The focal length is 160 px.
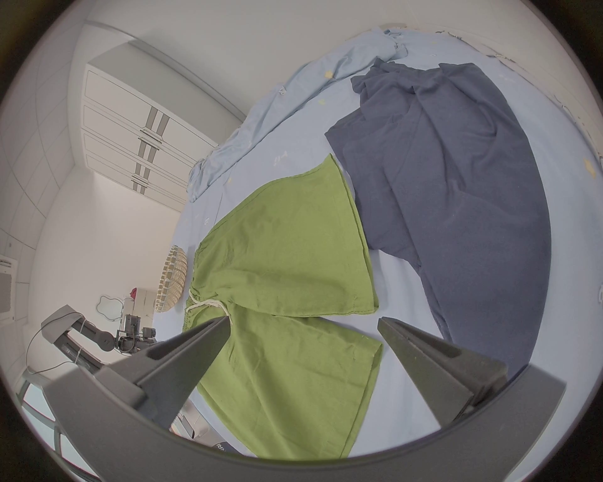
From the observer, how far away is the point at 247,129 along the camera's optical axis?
0.583 meters

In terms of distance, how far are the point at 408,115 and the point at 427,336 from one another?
295 millimetres

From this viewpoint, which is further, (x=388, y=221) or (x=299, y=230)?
(x=299, y=230)

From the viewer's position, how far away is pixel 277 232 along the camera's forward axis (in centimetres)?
28.6

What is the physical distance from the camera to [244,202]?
15.48 inches

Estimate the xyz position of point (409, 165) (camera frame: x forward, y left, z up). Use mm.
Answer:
(169, -136, 95)

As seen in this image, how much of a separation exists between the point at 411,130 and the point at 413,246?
17.6cm

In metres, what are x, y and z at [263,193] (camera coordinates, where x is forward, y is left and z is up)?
(0.354, 0.083, 0.108)

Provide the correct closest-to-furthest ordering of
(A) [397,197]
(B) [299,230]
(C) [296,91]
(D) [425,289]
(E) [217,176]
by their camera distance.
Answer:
(D) [425,289], (A) [397,197], (B) [299,230], (C) [296,91], (E) [217,176]

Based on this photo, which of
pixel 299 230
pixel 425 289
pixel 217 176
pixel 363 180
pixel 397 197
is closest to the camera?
pixel 425 289

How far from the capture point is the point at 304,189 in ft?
0.929

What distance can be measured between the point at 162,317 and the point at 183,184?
1.536m

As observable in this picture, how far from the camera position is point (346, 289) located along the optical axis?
6.67 inches

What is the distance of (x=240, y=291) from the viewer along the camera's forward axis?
0.855ft

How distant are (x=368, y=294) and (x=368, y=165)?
171 millimetres

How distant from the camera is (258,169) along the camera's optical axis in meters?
0.453

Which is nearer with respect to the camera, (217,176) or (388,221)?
(388,221)

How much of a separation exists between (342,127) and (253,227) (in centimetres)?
27.5

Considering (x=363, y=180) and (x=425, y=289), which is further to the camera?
(x=363, y=180)

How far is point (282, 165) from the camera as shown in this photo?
373mm

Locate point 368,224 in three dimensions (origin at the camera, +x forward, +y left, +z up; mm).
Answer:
(184, -80, 20)

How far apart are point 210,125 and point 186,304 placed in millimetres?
1399

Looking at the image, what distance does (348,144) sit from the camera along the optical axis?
0.807 feet
